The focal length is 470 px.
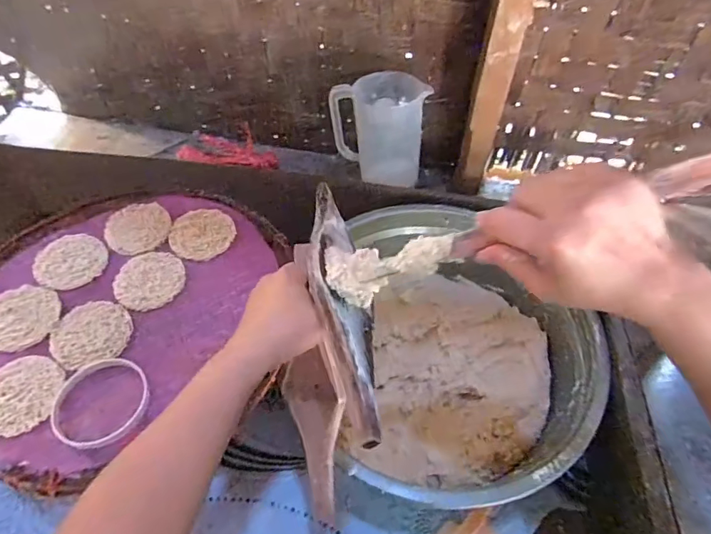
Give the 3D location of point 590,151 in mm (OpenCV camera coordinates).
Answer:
(412, -202, 817)

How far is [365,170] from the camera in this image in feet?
2.647

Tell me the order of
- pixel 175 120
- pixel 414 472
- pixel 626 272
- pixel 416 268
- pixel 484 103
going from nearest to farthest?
pixel 626 272 < pixel 416 268 < pixel 414 472 < pixel 484 103 < pixel 175 120

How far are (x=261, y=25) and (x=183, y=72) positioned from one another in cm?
18.4

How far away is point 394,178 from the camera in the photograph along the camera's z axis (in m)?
0.804

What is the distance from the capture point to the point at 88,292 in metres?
0.568

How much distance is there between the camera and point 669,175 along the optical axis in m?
0.295

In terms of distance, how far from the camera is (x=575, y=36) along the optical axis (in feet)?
2.208

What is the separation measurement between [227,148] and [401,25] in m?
0.379

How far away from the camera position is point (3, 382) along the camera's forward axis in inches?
19.53

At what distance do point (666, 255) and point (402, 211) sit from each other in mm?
458

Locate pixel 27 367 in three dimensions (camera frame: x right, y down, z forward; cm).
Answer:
(-33.9, 10.4, 50.7)

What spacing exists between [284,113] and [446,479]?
65.6cm

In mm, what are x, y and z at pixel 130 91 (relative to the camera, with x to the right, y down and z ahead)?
(-413, -324, 888)

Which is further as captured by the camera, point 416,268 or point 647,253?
point 416,268

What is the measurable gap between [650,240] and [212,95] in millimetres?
783

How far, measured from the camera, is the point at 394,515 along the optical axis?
2.013ft

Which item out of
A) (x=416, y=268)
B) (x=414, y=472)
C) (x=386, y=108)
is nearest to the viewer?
(x=416, y=268)

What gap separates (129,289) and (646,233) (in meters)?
0.525

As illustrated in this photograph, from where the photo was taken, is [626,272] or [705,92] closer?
[626,272]

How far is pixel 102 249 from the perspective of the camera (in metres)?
0.603

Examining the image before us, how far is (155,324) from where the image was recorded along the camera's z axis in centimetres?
54.2

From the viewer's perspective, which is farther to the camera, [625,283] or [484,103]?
[484,103]
